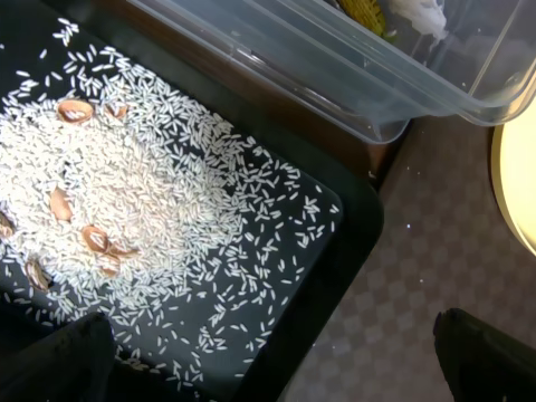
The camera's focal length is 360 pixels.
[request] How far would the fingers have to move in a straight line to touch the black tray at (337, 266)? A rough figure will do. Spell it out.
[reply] fifteen centimetres
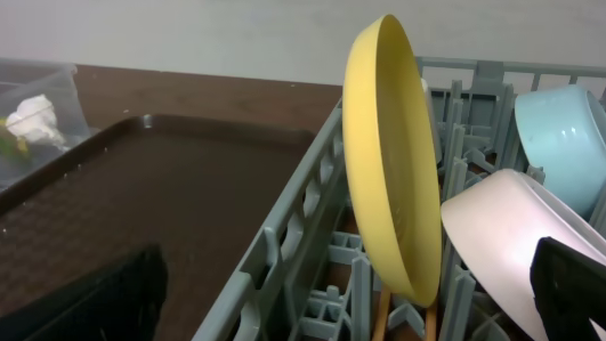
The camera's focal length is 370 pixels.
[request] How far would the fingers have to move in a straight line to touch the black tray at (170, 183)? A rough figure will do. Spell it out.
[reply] thirty-seven centimetres
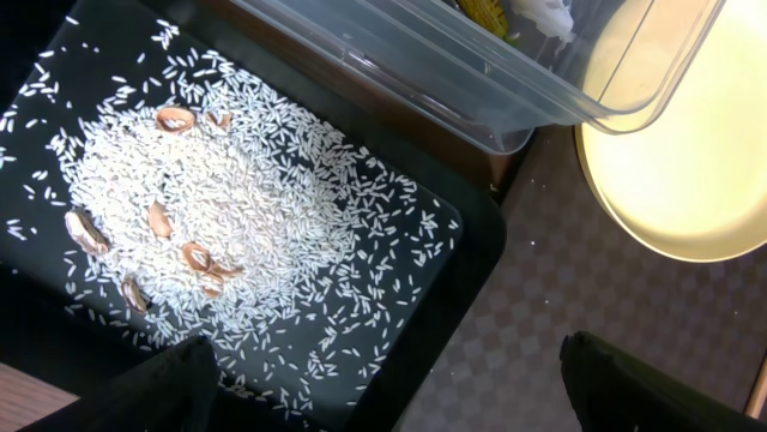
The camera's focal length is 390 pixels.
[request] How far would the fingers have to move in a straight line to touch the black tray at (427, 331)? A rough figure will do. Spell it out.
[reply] fifteen centimetres
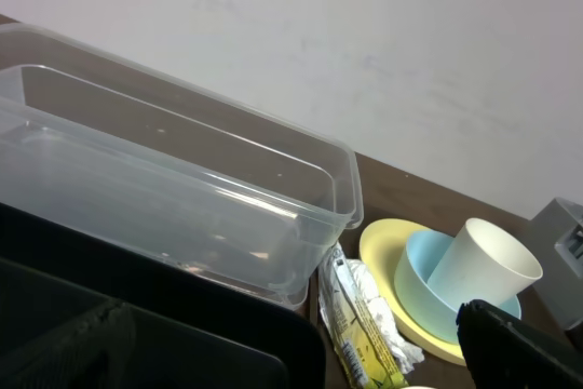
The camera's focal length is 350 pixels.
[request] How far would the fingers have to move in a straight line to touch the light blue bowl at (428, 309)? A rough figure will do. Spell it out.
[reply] twenty-five centimetres
